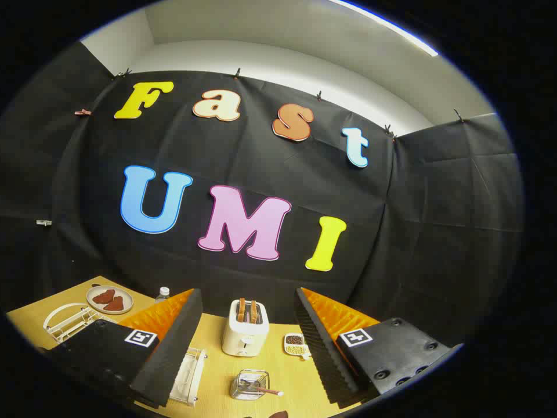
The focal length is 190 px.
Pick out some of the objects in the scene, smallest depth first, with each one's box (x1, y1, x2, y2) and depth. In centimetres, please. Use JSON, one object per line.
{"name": "white toaster", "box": [222, 300, 269, 357], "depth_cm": 39.9}
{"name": "blue letter U", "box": [121, 165, 193, 234], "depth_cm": 68.6}
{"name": "pink letter M", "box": [198, 185, 291, 261], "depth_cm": 75.0}

